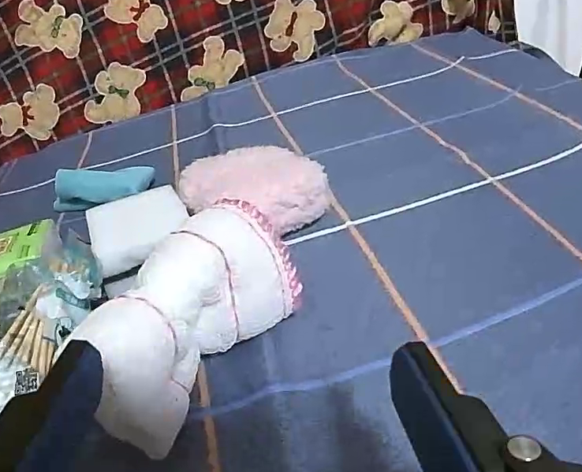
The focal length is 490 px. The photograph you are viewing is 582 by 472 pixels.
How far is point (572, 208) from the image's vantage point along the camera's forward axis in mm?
226

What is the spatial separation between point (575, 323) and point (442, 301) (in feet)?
0.193

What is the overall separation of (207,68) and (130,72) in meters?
0.081

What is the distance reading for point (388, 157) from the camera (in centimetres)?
30.8

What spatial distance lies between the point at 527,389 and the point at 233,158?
190mm

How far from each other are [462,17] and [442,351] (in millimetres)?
464

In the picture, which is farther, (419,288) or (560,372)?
(419,288)

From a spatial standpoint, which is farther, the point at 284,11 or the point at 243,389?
the point at 284,11

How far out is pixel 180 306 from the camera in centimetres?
17.0

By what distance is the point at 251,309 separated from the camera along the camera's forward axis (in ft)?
0.611

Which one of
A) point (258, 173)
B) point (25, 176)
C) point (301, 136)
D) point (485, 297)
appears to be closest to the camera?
point (485, 297)

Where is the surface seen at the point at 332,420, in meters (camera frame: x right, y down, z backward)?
(0.015, 0.065, -0.162)

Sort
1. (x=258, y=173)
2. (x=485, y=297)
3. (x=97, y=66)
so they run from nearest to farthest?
1. (x=485, y=297)
2. (x=258, y=173)
3. (x=97, y=66)

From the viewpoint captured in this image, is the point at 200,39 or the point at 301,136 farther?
the point at 200,39

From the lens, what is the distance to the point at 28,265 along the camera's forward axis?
0.780 ft

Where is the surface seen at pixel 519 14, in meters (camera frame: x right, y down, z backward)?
(0.304, -0.282, -0.533)

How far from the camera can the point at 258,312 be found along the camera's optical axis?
0.188 meters

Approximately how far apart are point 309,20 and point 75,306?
0.401 metres

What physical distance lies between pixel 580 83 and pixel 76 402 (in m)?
0.415

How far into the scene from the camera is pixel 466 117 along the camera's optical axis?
0.332 metres

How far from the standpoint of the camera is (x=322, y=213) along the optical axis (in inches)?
10.07

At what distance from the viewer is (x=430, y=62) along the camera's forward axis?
1.437ft

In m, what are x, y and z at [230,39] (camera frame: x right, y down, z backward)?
(-0.060, -0.203, -0.470)
